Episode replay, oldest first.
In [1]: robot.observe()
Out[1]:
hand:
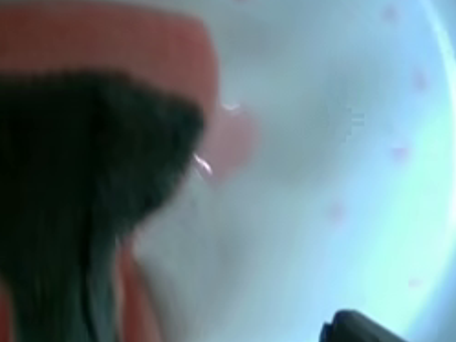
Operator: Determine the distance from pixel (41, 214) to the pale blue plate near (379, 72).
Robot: ~66 millimeters
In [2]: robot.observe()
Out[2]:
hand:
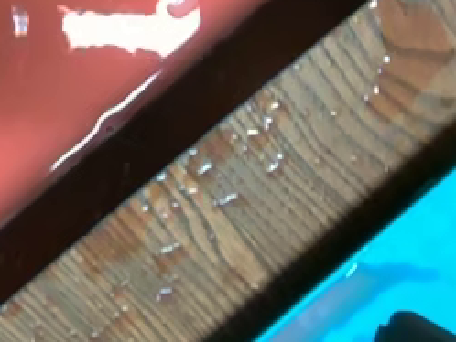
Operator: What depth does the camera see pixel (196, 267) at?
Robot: ~268 millimeters
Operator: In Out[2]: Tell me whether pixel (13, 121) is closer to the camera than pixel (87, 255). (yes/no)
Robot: yes
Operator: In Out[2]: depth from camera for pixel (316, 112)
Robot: ~262 millimeters
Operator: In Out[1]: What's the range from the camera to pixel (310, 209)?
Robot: ~125 millimeters
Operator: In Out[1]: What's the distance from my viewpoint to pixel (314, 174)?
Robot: ~121 millimeters
